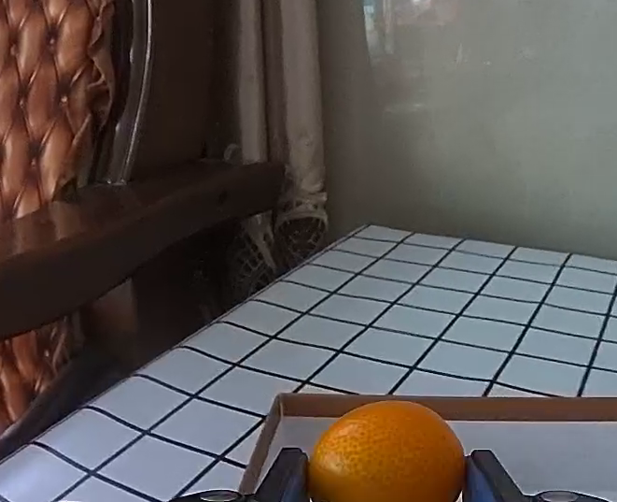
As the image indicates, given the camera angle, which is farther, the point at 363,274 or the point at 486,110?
the point at 486,110

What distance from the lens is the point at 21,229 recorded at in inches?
18.56

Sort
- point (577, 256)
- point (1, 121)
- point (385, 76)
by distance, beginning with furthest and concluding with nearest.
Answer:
point (385, 76)
point (1, 121)
point (577, 256)

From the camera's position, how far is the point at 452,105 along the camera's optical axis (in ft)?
2.088

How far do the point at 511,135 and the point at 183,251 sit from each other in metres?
0.309

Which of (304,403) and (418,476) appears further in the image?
(304,403)

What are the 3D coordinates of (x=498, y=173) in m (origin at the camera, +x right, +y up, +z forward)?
(0.175, 0.073, 0.629)

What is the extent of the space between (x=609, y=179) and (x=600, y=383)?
27.3 centimetres

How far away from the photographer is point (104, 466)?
0.319 m

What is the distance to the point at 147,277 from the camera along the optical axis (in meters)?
0.548

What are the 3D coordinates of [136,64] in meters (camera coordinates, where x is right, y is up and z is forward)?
(-0.146, 0.156, 0.563)

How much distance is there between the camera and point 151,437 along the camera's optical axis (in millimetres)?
343

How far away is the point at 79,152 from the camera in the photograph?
0.562 m

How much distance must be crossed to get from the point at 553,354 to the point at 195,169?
33.7 centimetres

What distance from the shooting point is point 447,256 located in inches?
22.76

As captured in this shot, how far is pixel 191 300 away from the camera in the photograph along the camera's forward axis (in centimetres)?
60.2

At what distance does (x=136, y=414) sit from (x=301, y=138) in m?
0.377

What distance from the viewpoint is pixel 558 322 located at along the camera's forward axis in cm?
44.7

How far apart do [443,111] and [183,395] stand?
15.31 inches

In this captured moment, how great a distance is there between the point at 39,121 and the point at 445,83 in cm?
37.0

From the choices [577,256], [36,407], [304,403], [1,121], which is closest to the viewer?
[304,403]

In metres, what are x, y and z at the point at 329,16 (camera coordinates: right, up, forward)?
(0.017, 0.234, 0.673)

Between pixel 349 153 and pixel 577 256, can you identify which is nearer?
pixel 577 256
